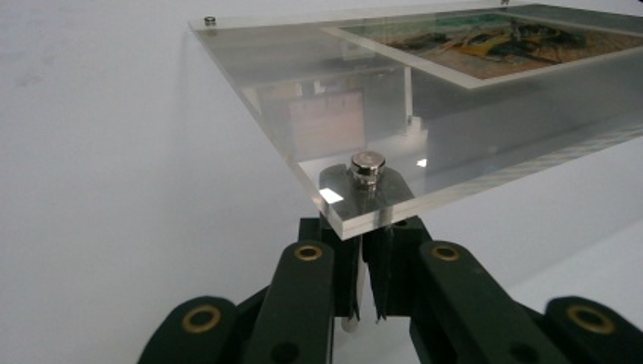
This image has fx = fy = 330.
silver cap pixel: <367, 164>
